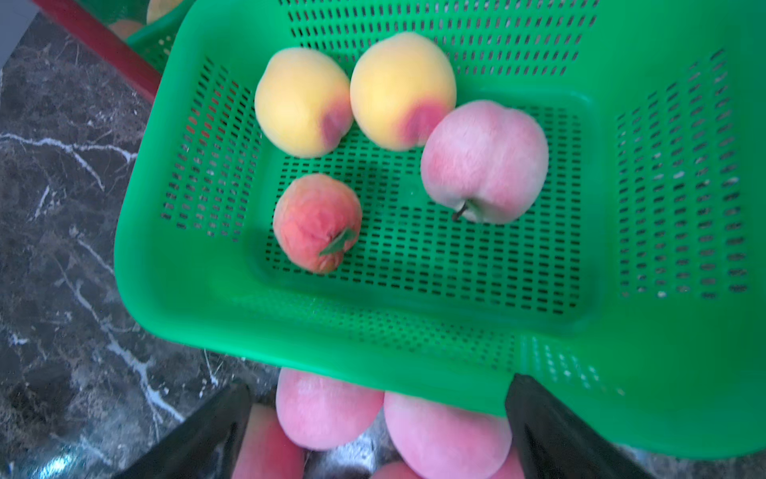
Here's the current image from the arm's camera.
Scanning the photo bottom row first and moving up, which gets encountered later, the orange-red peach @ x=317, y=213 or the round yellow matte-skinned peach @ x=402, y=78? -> The round yellow matte-skinned peach.
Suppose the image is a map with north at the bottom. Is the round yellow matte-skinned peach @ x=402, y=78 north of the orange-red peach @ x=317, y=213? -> No.
